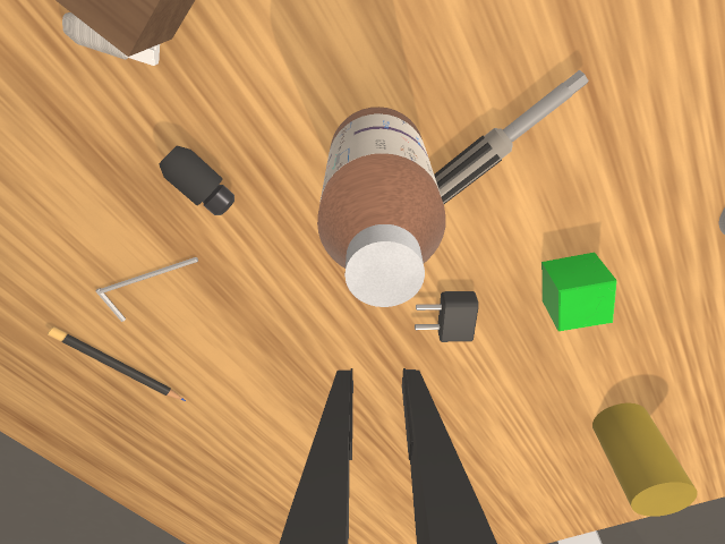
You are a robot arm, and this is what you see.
**If you stretched a string from the charger near (x=453, y=316) straight to the screwdriver near (x=500, y=142), how long would it be? Give it in m.**
0.127

**Is the screwdriver near (x=500, y=142) less than 0.34 metres away from where the picture was taken? (Y/N)**
Y

**Give me the depth of the charger near (x=453, y=316). Give it in m.**
0.329

**What depth would a depth sensor at the camera report for the pen near (x=112, y=363)? Give it in m.**
0.372

